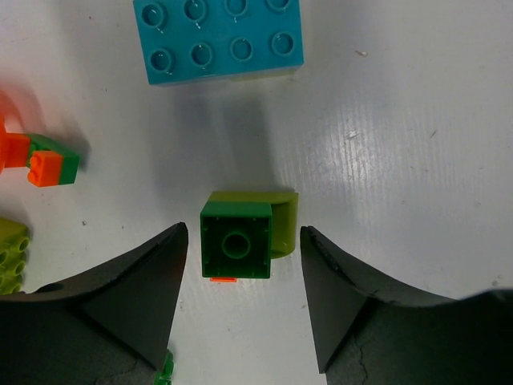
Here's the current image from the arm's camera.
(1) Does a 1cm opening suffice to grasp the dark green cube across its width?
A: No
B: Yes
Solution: A
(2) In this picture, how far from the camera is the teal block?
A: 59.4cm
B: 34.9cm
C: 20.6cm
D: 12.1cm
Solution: D
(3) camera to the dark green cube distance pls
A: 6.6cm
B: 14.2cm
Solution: B
